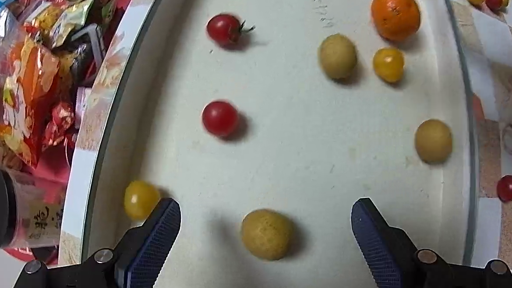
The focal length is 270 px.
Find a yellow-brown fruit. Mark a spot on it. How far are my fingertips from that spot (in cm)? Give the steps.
Where the fingertips would meet: at (264, 199), depth ≈ 13.1 cm
Yellow-brown fruit: at (267, 233), depth ≈ 12.1 cm
Ahead = object depth - fingertip depth = 12.1 - 13.1 = -1.0 cm
Right of the fingertips ≈ 0.1 cm
Down from the fingertips ≈ 1.4 cm
Distance = sqrt(ahead^2 + right^2 + down^2) = sqrt((-1.0)^2 + 0.1^2 + 1.4^2) = 1.7 cm
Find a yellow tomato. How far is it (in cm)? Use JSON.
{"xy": [140, 199], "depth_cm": 13.0}
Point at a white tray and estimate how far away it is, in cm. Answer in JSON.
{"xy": [444, 57], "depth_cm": 16.5}
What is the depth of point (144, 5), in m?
0.20
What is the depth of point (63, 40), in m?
0.30
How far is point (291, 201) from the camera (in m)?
0.15
